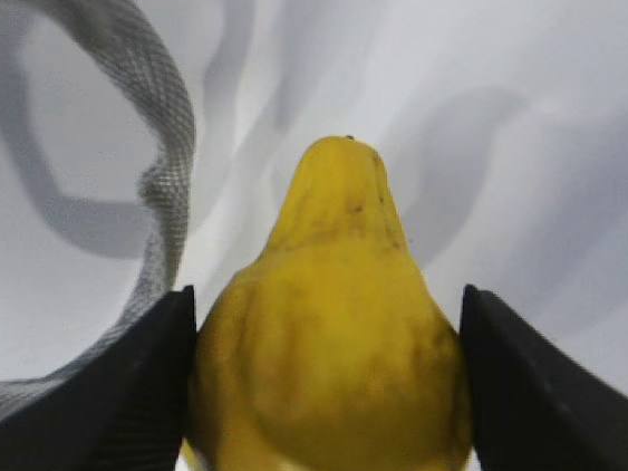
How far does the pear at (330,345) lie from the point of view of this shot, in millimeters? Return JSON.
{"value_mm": 96}
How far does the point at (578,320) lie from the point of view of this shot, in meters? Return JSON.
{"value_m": 0.20}
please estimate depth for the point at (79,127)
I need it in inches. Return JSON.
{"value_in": 7}
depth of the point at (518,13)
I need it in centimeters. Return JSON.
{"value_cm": 17}
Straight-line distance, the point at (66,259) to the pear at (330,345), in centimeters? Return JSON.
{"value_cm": 13}
